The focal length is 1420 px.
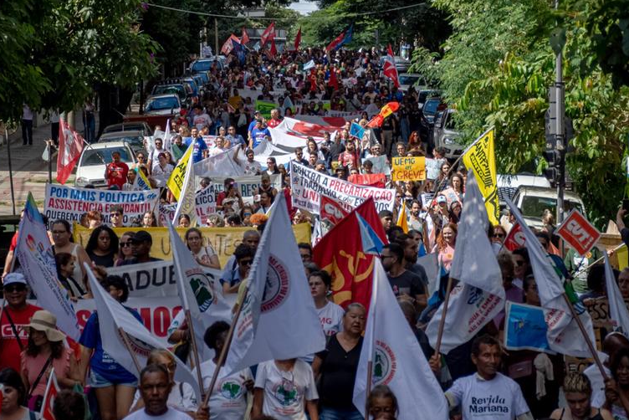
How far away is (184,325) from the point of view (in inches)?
403

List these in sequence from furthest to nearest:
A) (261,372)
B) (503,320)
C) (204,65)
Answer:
1. (204,65)
2. (503,320)
3. (261,372)

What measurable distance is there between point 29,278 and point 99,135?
3234 cm

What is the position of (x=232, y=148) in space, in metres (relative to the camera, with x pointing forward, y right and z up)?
(29.21, -1.70, 1.27)

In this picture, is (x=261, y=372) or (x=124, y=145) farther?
(x=124, y=145)

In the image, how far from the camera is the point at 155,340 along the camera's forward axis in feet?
29.3

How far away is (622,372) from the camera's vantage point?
8.22 meters

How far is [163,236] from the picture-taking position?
17410mm

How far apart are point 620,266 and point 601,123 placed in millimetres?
11226

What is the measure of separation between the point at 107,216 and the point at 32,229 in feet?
24.9

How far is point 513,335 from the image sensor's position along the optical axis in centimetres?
1039

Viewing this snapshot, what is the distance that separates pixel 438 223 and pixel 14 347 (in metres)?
10.1

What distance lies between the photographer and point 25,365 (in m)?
9.83

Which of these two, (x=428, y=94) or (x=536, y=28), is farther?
(x=428, y=94)

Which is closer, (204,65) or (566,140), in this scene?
(566,140)

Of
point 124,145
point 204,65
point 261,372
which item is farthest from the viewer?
point 204,65

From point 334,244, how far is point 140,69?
23613 mm

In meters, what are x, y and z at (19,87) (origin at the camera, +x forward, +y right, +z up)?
(22.95, -4.78, 1.99)

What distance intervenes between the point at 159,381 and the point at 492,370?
2.02 meters

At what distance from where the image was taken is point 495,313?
34.3ft

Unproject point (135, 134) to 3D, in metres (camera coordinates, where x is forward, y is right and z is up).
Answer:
(40.48, -5.11, 2.16)

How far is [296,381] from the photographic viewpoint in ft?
29.4

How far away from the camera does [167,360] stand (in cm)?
842
